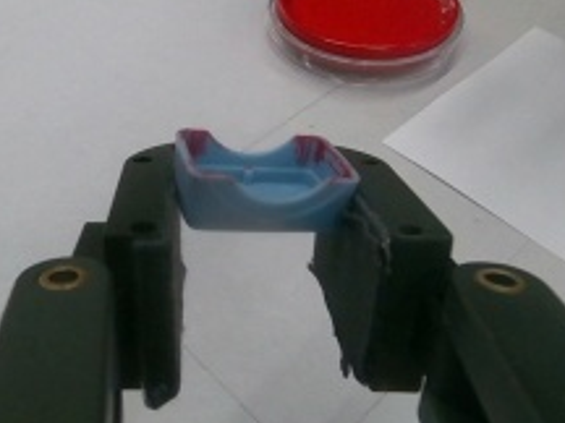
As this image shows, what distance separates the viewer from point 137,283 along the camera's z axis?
0.073 metres

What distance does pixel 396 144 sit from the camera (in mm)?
216

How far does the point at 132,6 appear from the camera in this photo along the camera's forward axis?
267mm

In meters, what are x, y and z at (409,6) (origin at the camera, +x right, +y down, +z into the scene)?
(0.052, -0.086, 0.254)

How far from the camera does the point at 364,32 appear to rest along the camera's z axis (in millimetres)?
240

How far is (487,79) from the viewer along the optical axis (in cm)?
24.4

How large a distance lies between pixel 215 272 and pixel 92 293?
108 mm

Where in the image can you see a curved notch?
(260, 181)

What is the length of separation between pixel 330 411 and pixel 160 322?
0.088 meters

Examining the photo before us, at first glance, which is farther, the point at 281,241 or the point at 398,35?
the point at 398,35

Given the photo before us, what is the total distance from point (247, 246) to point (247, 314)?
0.025 meters

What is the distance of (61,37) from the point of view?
248 mm

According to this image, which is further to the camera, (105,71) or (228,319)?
(105,71)

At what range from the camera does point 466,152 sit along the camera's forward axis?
216mm

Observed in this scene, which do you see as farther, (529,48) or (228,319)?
(529,48)

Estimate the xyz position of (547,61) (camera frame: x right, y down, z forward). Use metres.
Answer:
(0.108, -0.062, 0.254)

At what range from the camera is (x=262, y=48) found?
0.250m
